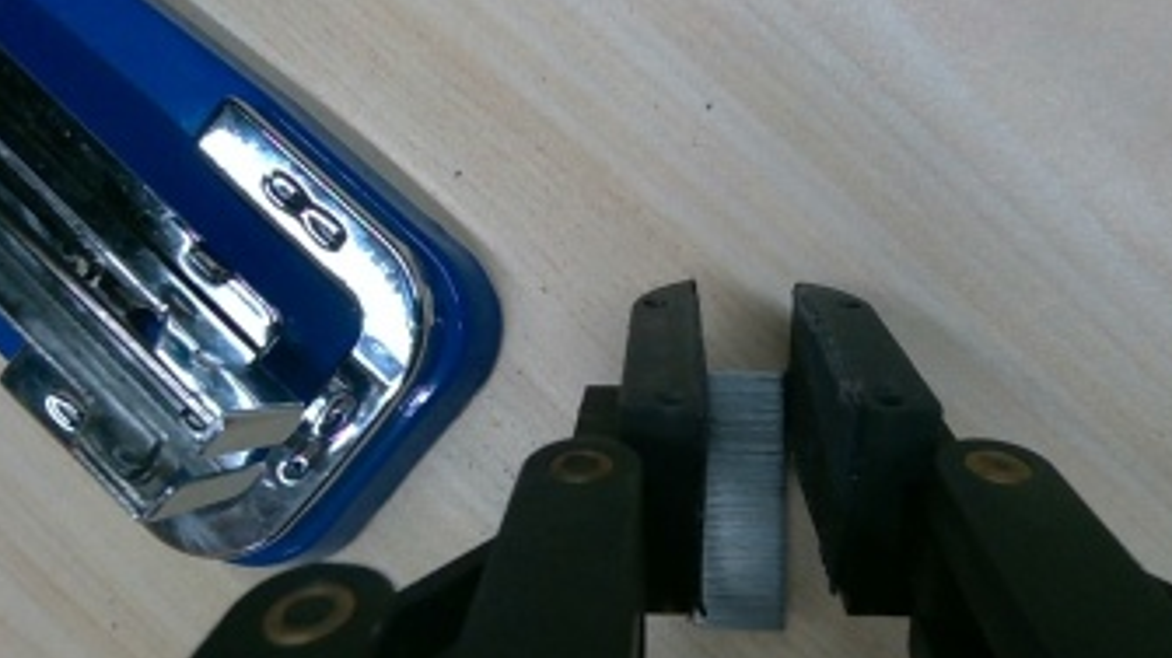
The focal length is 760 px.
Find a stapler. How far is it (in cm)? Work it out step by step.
Position in the image: (232, 309)
Edges: (4, 382), (257, 78)
Apparent size = sqrt((257 - 4)^2 + (382 - 78)^2) = 396 px
True size: about 5.6 cm
Distance = focal length * true size / apparent size = 760 * 5.6 / 396 = 10.7 cm
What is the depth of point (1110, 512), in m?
0.108
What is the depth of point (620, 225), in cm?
11.6
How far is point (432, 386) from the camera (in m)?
0.106
